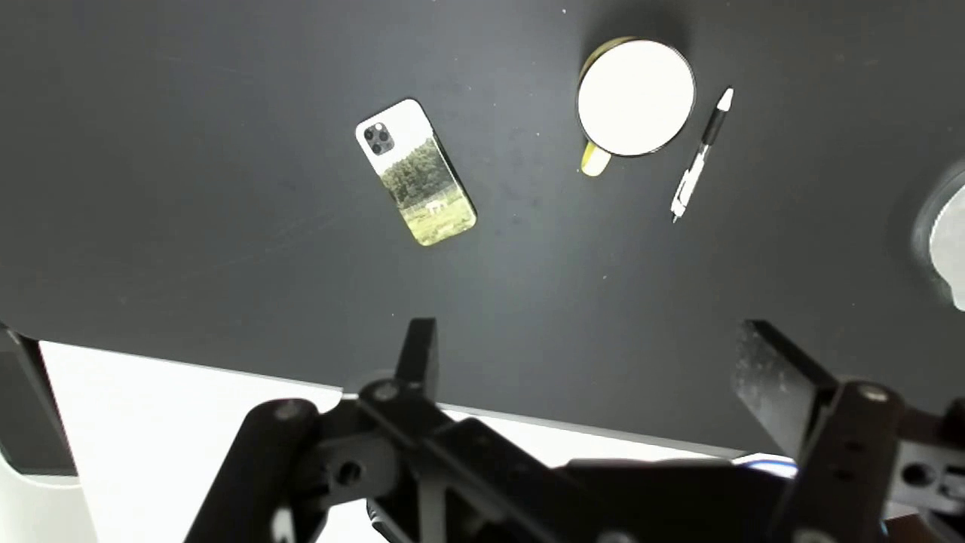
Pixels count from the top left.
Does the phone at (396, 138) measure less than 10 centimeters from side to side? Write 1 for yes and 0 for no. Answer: 1
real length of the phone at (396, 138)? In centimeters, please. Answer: 14.9
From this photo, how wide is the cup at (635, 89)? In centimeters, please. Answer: 9.5
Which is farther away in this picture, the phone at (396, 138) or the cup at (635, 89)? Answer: phone
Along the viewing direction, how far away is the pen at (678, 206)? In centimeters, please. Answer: 58.0
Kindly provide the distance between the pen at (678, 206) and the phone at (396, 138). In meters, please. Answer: 0.303
